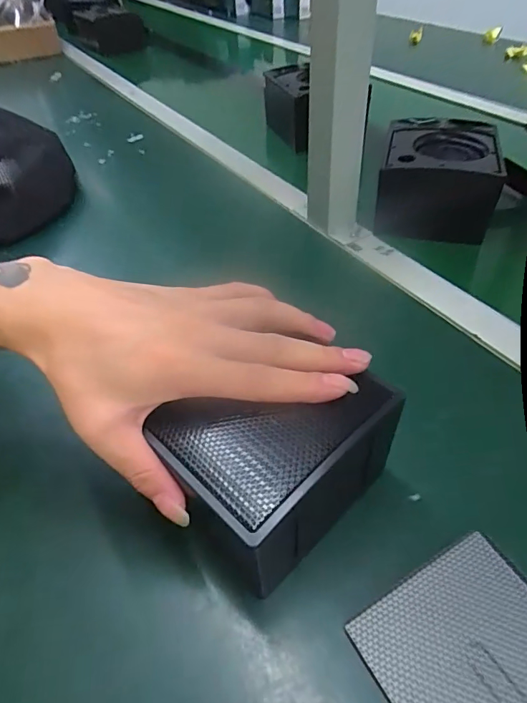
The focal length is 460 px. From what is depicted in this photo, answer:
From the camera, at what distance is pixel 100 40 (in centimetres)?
122.9

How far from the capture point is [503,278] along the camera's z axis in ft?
2.37

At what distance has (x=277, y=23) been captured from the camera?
132.6cm

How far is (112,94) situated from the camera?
934mm

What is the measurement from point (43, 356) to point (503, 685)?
0.28 metres

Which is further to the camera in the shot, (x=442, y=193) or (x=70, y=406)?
(x=442, y=193)

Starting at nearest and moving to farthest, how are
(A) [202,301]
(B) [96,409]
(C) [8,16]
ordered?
1. (B) [96,409]
2. (A) [202,301]
3. (C) [8,16]

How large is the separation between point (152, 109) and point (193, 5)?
0.92 m

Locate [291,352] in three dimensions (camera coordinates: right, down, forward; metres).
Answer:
(0.015, 0.001, 0.251)

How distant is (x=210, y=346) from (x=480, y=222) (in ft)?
1.18

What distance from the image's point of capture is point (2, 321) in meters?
0.24

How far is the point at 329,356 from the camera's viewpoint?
25.4cm

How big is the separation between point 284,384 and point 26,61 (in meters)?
1.26

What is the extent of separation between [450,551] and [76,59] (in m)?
1.31

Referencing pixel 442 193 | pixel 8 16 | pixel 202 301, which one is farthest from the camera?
pixel 8 16

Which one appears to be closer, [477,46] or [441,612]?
[441,612]

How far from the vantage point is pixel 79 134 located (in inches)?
30.05

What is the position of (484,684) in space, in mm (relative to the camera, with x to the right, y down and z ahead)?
(107, 162, 223)

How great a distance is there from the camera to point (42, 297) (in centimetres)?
24.4

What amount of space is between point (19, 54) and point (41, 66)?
0.05 m

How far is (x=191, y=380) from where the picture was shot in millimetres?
235

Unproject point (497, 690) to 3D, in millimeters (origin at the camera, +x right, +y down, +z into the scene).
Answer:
(113, 164, 221)

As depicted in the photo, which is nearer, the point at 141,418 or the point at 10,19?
the point at 141,418
